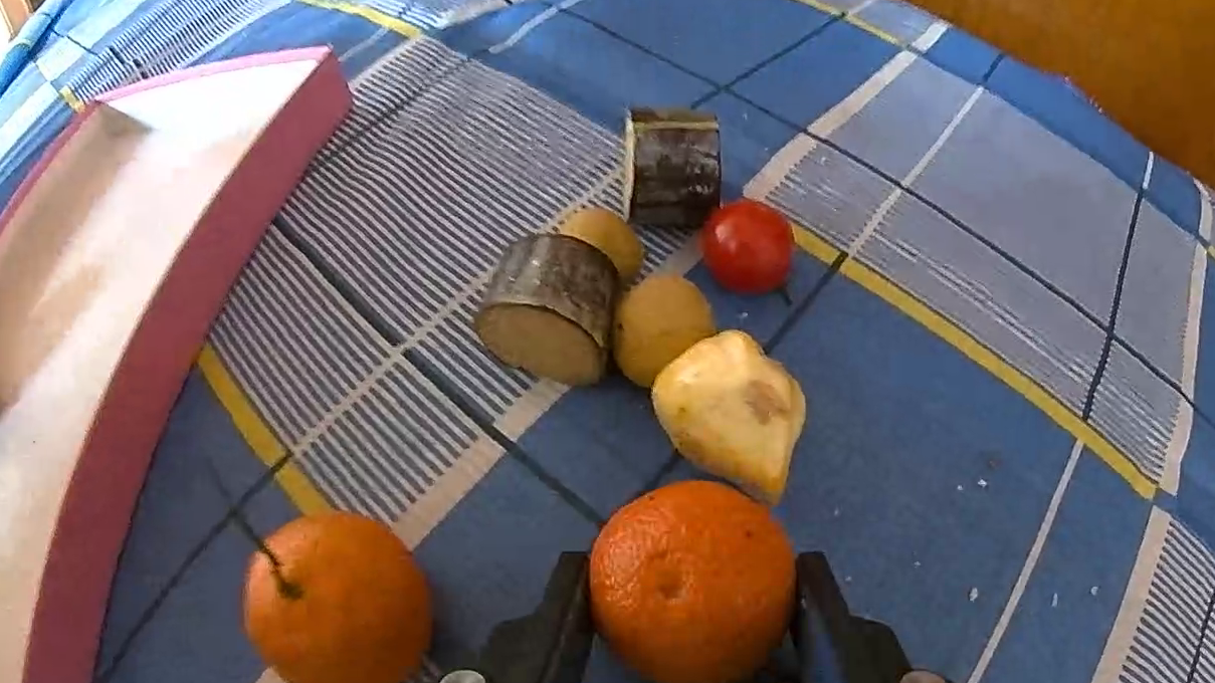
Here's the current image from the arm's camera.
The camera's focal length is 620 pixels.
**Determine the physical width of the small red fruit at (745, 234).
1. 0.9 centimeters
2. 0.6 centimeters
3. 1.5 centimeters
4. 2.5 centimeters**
4

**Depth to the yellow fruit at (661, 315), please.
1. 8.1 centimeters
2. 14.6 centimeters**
2

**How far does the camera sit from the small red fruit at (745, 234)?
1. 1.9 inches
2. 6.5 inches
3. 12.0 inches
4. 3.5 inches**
2

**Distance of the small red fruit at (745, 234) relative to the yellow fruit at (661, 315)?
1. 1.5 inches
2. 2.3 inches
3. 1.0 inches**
1

